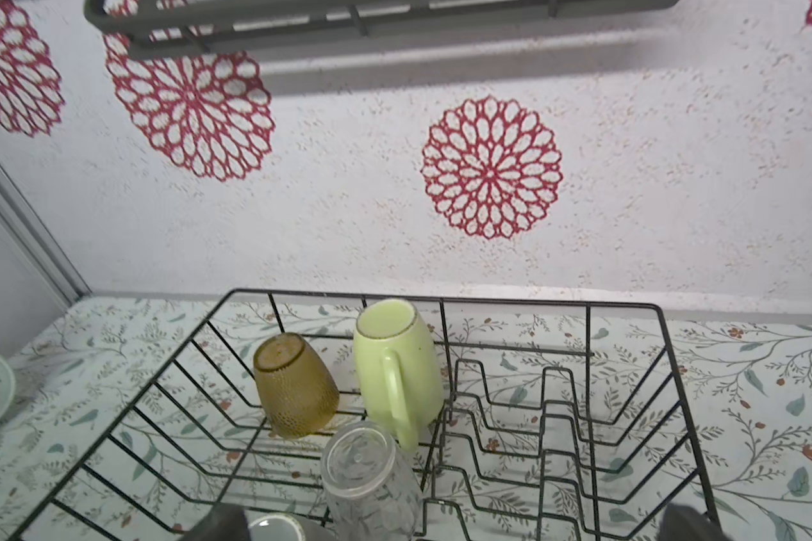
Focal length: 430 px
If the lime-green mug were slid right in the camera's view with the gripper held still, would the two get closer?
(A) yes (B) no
A

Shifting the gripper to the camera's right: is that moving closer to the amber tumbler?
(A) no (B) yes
A

